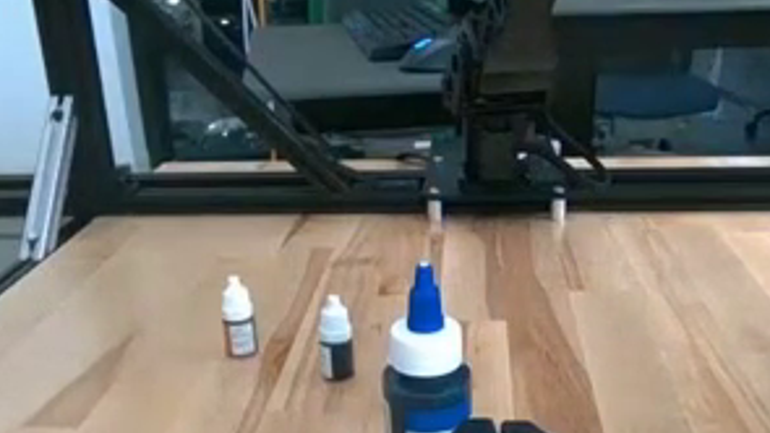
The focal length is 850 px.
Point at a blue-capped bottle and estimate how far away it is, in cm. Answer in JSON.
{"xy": [424, 379], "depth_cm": 31.3}
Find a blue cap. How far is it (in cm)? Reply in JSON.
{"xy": [424, 322], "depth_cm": 31.3}
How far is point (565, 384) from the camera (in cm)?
47.1
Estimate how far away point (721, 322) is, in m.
0.539
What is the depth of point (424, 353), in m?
0.312
